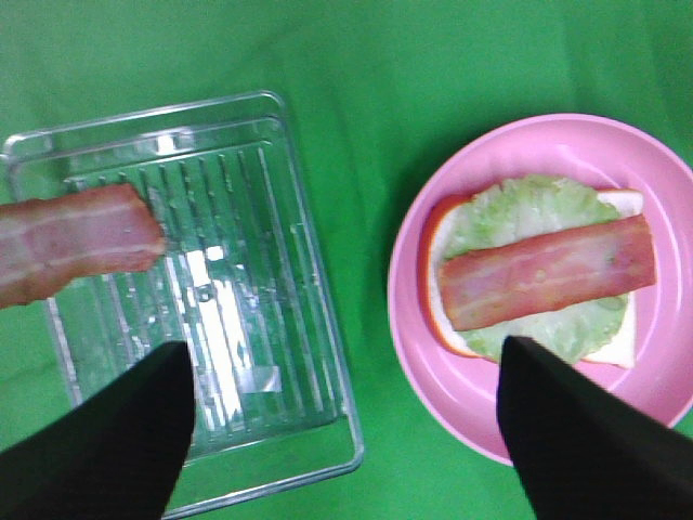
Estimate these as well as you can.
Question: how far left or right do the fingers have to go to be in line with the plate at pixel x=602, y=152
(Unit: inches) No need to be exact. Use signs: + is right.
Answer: 6

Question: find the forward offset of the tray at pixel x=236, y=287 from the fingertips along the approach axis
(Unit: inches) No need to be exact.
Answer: 7

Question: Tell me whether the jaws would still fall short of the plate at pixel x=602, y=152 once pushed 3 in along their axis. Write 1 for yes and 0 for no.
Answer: 1

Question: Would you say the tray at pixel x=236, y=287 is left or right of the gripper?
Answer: left

